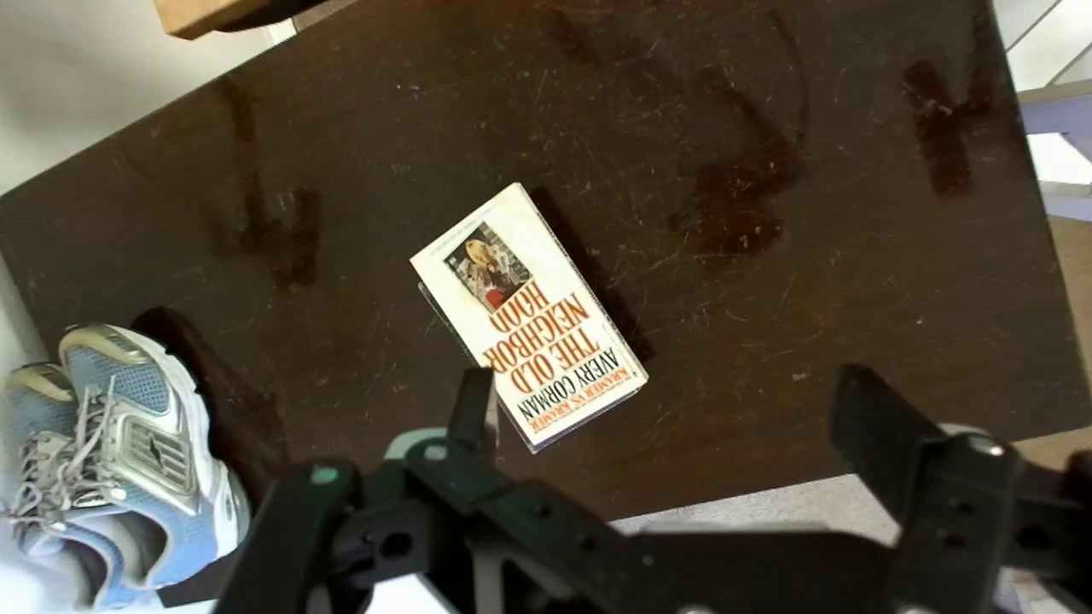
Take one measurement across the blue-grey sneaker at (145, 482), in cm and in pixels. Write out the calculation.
True size ≈ 26.4 cm
Edge pixels: (76, 328), (188, 577)
Size in the image = √((188 − 76)² + (577 − 328)²) = 273 px
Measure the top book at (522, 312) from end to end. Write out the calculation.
True size ≈ 18.2 cm
Edge pixels: (461, 220), (592, 417)
Size in the image = √((592 − 461)² + (417 − 220)²) = 237 px
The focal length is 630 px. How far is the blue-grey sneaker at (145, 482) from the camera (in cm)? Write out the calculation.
Distance = focal length × true size ÷ size in the image = 630 × 26.4 ÷ 273 = 60.9 cm
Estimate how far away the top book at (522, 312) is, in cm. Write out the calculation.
Distance = focal length × true size ÷ size in the image = 630 × 18.2 ÷ 237 = 48.4 cm
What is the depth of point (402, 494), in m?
0.112
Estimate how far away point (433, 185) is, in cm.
53.0
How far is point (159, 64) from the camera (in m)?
0.953
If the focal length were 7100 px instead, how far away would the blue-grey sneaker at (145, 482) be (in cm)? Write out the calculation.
Distance = focal length × true size ÷ size in the image = 7100 × 26.4 ÷ 273 = 686.6 cm
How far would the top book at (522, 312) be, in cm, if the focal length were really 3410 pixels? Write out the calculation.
Distance = focal length × true size ÷ size in the image = 3410 × 18.2 ÷ 237 = 261.9 cm
